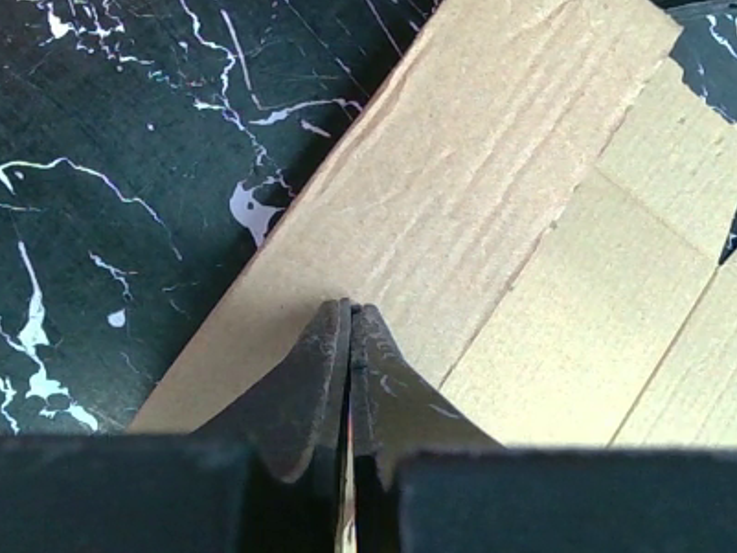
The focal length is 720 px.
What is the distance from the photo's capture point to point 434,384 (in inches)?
6.18

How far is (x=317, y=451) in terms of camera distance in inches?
2.94

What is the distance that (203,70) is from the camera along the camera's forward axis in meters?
0.236

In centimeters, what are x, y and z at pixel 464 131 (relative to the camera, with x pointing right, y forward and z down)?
(2.1, 15.8, -3.2)

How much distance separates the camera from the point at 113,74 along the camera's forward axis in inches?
9.08

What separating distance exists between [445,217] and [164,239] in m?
0.114

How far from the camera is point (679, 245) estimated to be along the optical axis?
268 mm

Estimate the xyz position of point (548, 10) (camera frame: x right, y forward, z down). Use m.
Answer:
(0.041, 0.161, -0.061)

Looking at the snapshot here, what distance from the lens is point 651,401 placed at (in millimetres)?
268

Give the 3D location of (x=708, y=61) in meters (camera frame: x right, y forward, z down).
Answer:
(0.132, 0.273, -0.083)

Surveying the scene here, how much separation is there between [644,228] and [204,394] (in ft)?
0.601

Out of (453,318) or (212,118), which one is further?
(212,118)

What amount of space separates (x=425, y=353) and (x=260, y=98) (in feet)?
0.406

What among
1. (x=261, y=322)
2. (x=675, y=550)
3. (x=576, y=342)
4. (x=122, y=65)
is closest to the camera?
(x=675, y=550)

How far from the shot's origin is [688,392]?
0.270 meters

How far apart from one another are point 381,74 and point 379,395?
0.580 ft

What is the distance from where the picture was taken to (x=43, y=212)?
22.8 cm

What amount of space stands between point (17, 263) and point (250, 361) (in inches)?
4.62

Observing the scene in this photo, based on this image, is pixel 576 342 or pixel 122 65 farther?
pixel 576 342

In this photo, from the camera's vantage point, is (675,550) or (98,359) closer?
(675,550)

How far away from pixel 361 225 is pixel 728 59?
0.655 ft

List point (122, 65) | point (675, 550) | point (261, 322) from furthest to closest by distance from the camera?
1. point (122, 65)
2. point (261, 322)
3. point (675, 550)

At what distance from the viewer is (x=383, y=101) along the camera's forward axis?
15.8cm
